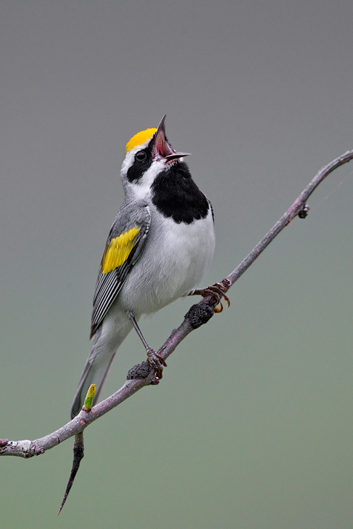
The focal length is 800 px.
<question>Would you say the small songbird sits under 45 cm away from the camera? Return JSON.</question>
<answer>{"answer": true}</answer>
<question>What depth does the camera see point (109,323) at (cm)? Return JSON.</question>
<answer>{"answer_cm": 31.9}</answer>
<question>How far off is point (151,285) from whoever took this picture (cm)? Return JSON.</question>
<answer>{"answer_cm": 30.2}</answer>
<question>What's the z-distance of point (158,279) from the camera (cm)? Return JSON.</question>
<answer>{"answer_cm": 30.0}</answer>
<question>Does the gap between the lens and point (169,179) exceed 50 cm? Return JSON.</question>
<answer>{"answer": false}</answer>
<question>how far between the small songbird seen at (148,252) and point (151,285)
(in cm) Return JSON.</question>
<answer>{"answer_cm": 1.3}</answer>
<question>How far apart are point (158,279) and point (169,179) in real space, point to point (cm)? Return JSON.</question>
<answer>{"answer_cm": 3.8}</answer>
